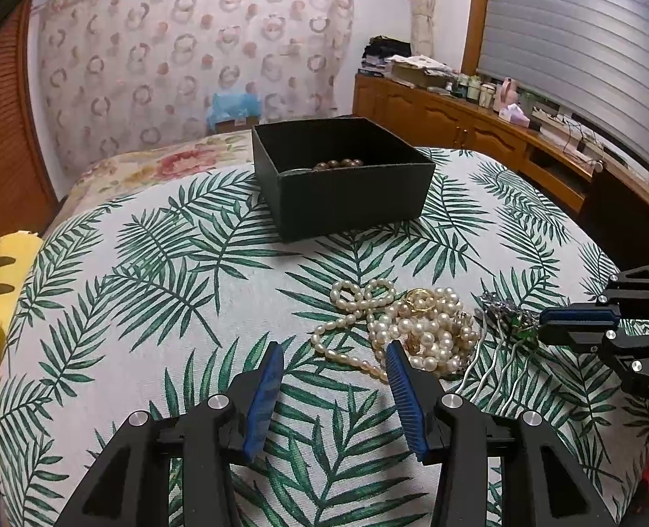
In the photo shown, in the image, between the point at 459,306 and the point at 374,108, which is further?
the point at 374,108

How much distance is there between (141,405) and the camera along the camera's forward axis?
0.113 metres

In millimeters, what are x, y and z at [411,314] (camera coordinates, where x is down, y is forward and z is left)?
(28, 151, -49)

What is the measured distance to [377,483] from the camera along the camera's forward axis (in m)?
0.096

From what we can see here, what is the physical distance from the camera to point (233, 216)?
0.231 metres

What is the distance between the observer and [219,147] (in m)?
1.085

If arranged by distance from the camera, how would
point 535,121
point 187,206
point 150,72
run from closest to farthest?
1. point 187,206
2. point 535,121
3. point 150,72

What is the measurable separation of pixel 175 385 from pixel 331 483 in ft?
0.307

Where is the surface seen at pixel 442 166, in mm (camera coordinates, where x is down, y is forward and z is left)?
(-133, 339, -157)

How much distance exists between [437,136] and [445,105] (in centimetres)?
20.8

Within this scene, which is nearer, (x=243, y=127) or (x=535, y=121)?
(x=535, y=121)

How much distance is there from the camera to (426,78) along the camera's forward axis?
1.356 m

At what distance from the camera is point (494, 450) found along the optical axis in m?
0.056

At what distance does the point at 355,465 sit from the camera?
0.335ft

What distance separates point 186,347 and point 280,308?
6.2cm

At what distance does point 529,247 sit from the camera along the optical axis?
0.228 m

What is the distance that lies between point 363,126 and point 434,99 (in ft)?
4.839

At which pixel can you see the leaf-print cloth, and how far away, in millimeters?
[153, 260], 191 millimeters
